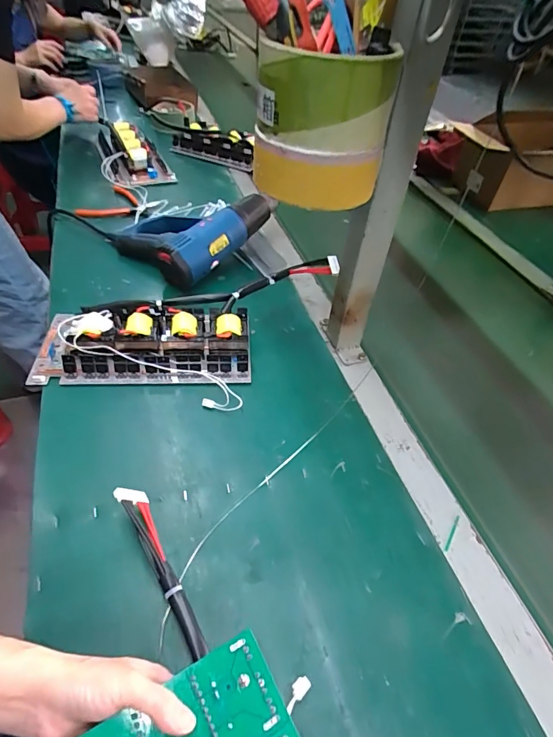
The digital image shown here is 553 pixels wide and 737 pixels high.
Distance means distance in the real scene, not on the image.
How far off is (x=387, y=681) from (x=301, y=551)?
12.6 centimetres

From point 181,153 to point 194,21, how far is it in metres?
0.601

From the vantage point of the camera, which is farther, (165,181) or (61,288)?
(165,181)

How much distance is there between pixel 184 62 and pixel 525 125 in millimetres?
1255

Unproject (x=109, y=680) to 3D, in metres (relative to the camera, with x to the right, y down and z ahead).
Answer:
(-0.110, 0.206, 0.277)

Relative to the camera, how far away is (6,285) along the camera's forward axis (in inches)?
35.77

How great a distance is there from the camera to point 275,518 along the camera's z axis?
1.458ft

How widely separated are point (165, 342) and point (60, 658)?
1.187 feet

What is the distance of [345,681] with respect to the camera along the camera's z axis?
355 mm

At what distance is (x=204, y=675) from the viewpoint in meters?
0.296

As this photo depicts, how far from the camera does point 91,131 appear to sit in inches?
40.75

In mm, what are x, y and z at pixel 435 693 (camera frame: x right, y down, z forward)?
(133, 271, 350)

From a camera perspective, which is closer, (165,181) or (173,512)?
(173,512)

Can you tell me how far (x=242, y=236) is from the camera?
2.349ft

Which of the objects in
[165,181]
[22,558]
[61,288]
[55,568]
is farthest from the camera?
[22,558]

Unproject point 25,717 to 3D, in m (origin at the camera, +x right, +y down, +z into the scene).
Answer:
(-0.161, 0.223, 0.269)

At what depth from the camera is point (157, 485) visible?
0.453 meters

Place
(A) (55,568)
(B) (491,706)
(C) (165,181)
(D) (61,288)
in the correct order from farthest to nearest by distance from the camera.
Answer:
1. (C) (165,181)
2. (D) (61,288)
3. (A) (55,568)
4. (B) (491,706)

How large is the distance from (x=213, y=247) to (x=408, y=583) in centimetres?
53.1

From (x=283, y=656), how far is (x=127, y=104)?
51.88 inches

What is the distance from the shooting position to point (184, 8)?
1.211 metres

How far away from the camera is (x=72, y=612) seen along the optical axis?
38.0 cm

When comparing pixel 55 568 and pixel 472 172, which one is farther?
pixel 472 172
